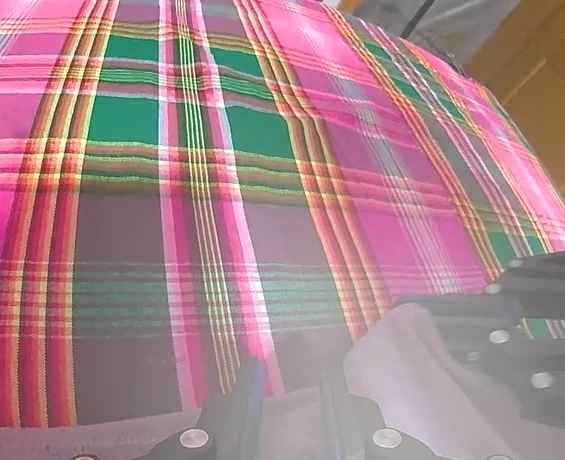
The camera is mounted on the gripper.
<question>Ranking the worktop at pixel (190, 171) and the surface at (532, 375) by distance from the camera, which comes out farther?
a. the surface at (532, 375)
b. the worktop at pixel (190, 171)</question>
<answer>b</answer>
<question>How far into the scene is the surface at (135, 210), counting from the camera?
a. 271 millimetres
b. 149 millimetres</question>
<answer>b</answer>
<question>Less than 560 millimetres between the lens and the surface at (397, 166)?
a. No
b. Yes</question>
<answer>b</answer>
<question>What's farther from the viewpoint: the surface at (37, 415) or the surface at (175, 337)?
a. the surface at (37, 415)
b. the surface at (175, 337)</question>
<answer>b</answer>
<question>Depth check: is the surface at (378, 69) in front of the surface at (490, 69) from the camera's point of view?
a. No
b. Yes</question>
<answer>b</answer>
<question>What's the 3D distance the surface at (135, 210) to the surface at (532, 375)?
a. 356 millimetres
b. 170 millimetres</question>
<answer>b</answer>
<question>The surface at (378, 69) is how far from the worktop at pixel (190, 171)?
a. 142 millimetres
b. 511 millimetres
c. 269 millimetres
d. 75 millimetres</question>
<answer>c</answer>
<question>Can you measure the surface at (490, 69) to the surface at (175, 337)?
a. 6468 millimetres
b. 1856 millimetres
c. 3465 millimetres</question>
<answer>b</answer>
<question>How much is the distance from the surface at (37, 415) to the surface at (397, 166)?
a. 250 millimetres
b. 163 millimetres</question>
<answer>a</answer>
